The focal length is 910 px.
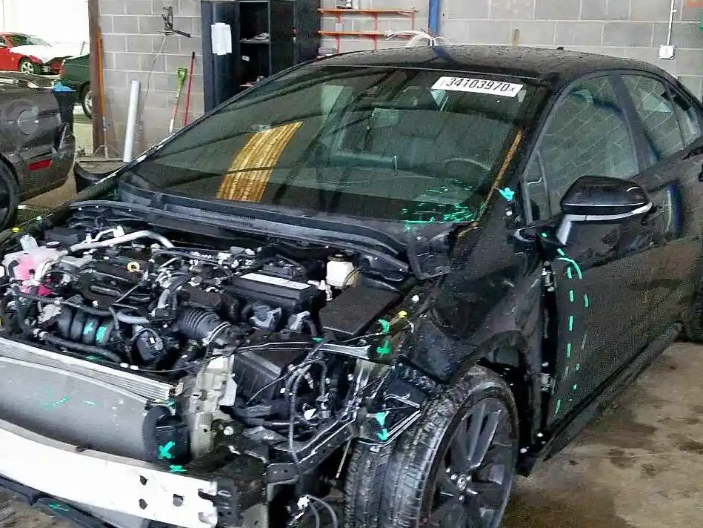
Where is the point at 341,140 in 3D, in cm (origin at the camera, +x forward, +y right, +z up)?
(308, -3, 42)

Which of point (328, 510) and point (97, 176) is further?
point (97, 176)

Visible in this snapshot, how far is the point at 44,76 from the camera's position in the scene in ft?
55.6

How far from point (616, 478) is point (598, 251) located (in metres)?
0.85

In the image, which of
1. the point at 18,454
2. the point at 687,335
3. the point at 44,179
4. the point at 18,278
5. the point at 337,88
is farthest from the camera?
the point at 44,179

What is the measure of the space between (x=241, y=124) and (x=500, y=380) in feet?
4.74

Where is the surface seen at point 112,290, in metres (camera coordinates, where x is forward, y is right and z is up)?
(2.50, -0.65, -0.07)

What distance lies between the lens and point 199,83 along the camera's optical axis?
9.53m

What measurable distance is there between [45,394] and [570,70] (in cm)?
198

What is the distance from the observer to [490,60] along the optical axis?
321 centimetres

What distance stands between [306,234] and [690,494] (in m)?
1.61

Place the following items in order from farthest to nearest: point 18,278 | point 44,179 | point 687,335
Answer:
point 44,179 > point 687,335 > point 18,278

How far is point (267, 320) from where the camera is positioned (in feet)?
7.69

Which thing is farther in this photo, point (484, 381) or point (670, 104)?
point (670, 104)

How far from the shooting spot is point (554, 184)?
283 centimetres

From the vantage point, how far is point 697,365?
14.0 feet

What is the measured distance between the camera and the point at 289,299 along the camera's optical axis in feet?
7.77

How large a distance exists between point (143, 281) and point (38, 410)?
1.41 ft

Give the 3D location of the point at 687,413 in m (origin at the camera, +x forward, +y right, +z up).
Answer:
(3.74, 1.38, -0.61)

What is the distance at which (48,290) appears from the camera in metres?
2.60

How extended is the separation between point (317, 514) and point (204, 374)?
1.54 feet

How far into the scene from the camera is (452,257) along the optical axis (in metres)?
2.43

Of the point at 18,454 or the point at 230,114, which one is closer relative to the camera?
the point at 18,454
